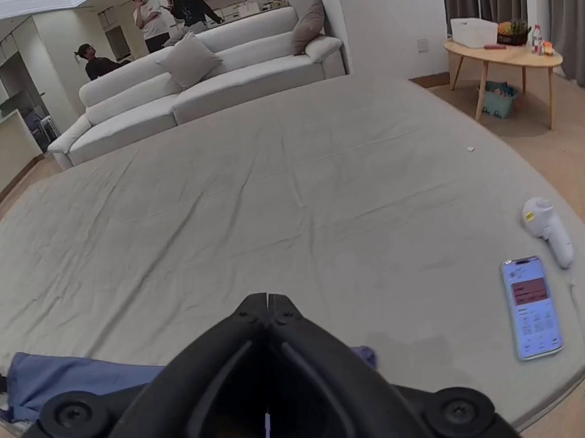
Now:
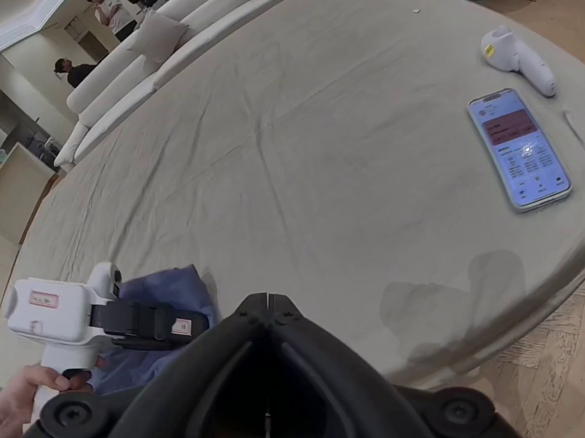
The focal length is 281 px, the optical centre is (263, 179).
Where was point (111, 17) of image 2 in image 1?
[147, 21]
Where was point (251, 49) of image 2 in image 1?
[300, 125]
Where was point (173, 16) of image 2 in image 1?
[210, 46]
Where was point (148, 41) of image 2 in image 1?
[179, 62]
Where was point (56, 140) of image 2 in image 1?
[54, 122]
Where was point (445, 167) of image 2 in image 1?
[476, 318]
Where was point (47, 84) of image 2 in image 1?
[63, 62]
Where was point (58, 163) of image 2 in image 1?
[52, 149]
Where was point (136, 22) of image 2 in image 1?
[169, 36]
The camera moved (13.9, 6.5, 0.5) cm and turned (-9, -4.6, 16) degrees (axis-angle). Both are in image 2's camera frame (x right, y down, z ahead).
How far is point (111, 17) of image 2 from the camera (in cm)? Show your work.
In image 1: (147, 21)
Lens distortion: too large to triangulate
Depth by eye ≈ 333.7 cm
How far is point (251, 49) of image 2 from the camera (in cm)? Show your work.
In image 1: (300, 125)
Lens distortion: too large to triangulate
Depth by eye ≈ 76.2 cm
